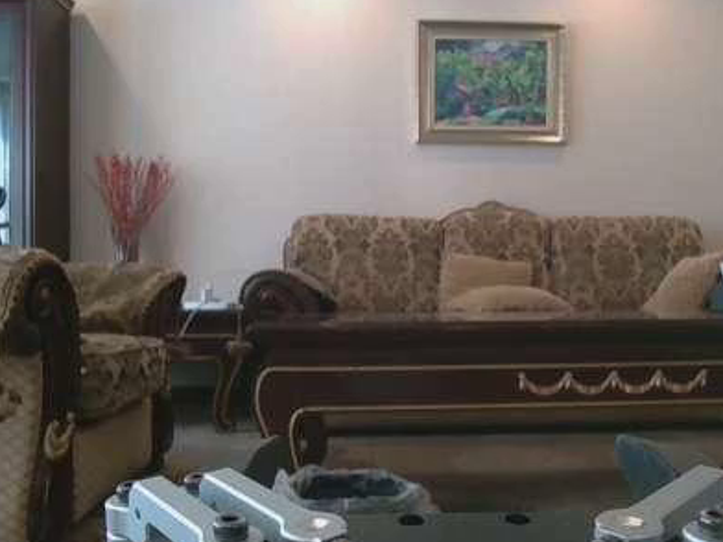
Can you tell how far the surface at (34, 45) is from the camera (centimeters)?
347.9 centimeters.

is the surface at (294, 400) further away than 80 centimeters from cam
Yep.

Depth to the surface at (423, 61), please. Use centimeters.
386.2 centimeters.

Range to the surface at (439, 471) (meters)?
2.312 meters.

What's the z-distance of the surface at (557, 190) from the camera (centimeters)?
383.8 centimeters.

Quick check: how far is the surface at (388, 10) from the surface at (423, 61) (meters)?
0.337 meters.

